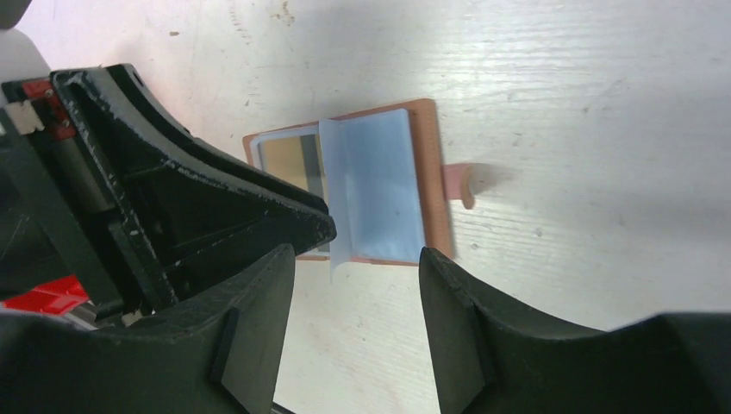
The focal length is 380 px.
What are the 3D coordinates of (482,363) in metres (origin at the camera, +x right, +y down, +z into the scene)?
(0.023, 0.031, 0.073)

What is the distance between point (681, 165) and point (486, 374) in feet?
0.551

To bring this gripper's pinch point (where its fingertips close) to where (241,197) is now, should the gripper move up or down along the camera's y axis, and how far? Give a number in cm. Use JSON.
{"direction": "up", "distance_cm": 2.2}

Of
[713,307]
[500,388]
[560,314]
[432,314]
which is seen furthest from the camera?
[560,314]

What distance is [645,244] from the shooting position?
0.609ft

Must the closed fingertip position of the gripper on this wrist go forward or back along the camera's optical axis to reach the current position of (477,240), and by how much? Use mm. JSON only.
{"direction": "forward", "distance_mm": 80}

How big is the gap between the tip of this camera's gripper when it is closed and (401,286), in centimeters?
12.6

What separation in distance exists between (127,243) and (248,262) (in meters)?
0.050

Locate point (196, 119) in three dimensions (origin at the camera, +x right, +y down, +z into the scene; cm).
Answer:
(-14.8, -7.8, 33.3)

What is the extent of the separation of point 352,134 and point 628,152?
15.7 cm

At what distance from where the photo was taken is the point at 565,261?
206 mm

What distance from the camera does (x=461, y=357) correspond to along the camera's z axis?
0.088 m

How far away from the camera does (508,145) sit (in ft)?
0.681

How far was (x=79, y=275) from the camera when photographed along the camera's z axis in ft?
0.438

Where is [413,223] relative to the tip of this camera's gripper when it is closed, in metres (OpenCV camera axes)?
(0.035, -0.007, 0.089)

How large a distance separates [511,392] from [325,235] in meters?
0.132

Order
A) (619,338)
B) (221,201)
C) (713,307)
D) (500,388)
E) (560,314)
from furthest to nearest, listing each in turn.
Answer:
(560,314), (713,307), (221,201), (500,388), (619,338)

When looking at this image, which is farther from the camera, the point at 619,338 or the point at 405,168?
the point at 405,168

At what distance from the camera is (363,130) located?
0.249 meters

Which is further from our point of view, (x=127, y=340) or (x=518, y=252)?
(x=518, y=252)

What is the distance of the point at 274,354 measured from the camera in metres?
0.116

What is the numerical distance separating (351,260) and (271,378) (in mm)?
169

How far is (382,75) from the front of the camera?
23.5cm

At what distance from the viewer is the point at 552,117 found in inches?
7.62

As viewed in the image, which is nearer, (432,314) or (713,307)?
(432,314)

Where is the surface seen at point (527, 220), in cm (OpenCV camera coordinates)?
(9.4, 0.8, 21.2)

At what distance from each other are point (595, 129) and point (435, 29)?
0.331ft
